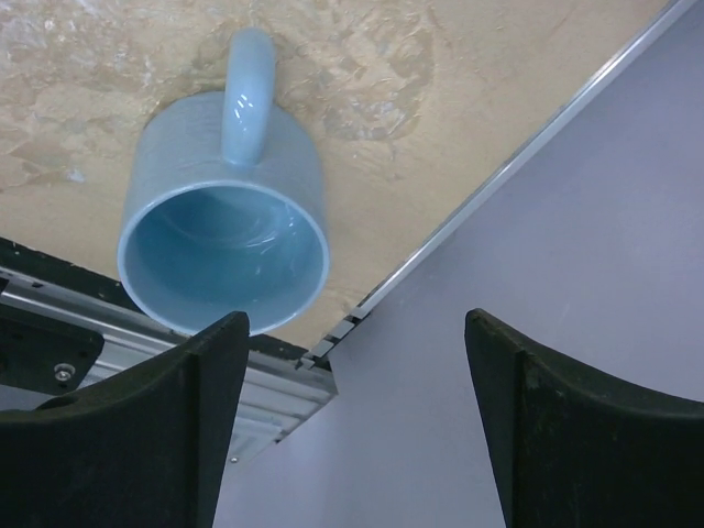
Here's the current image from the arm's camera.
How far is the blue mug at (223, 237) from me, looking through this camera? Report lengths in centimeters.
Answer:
25.9 cm
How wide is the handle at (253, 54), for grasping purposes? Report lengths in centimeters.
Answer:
1.7 cm
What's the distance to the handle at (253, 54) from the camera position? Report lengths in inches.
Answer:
6.3 in
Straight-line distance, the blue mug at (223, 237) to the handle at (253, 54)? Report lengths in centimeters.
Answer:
12.4 cm
